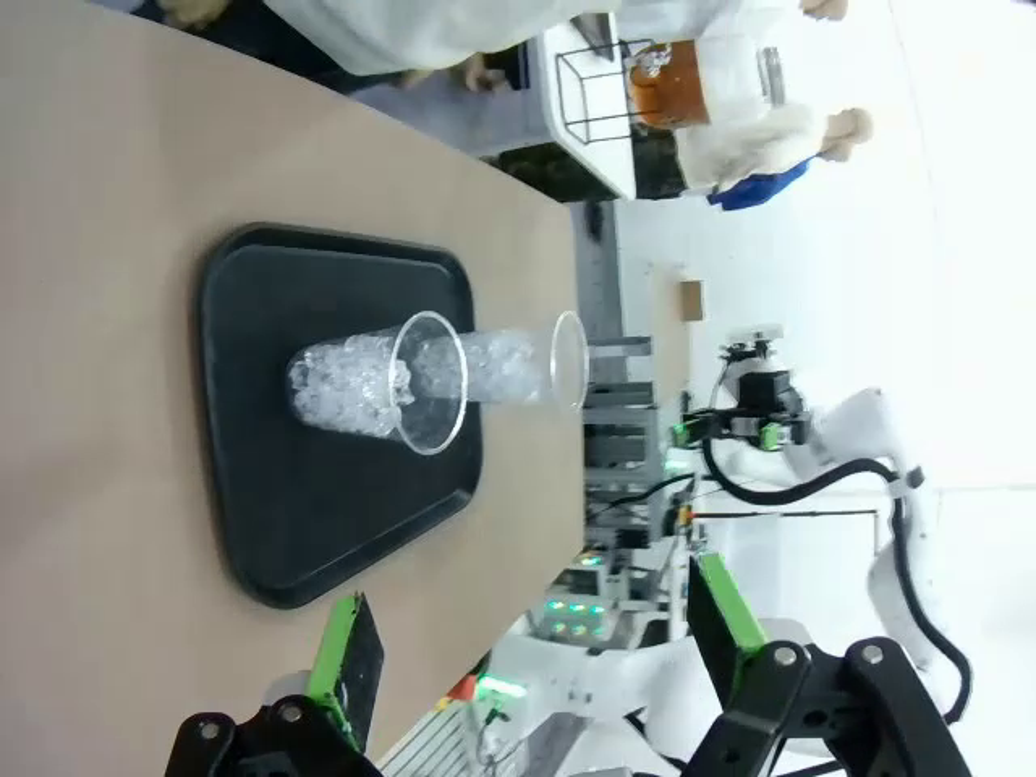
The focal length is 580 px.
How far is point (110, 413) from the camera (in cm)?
26.7
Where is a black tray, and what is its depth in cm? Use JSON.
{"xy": [314, 502], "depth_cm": 42.2}
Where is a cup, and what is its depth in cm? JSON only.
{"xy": [361, 384], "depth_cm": 35.6}
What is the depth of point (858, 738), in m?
0.088
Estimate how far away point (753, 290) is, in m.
3.463
